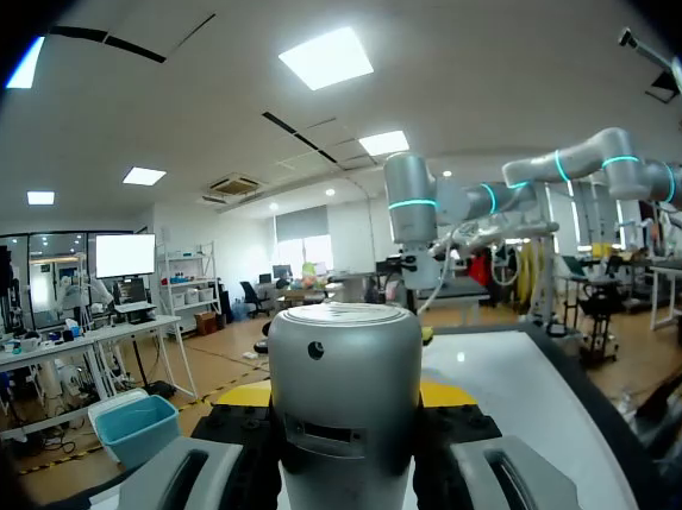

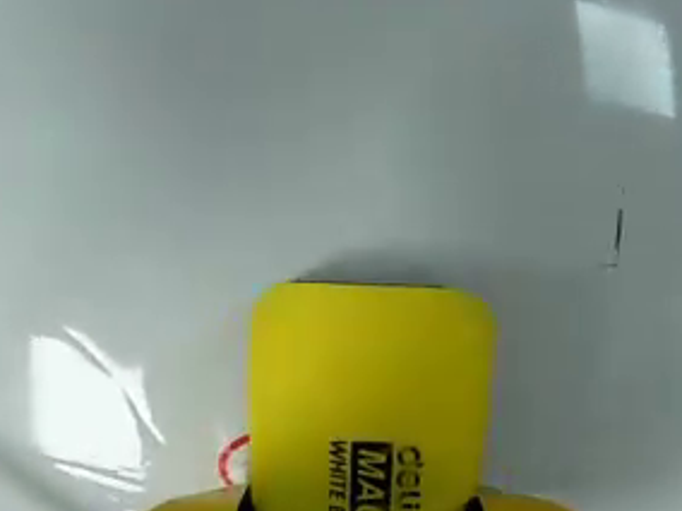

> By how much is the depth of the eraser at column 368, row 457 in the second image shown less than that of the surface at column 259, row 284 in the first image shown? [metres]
5.90
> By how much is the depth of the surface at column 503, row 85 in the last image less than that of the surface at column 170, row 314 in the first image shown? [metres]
3.59
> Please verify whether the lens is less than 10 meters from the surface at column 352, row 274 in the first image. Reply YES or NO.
YES
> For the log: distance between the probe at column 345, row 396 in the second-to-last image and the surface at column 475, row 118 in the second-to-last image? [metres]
3.38
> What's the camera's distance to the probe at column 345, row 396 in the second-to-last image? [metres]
0.06
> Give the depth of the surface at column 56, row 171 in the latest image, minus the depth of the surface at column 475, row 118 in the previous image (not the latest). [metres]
-2.32
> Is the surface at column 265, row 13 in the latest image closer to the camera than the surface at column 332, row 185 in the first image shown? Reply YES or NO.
YES
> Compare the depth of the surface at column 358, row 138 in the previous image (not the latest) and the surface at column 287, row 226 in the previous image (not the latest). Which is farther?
surface at column 287, row 226 in the previous image (not the latest)
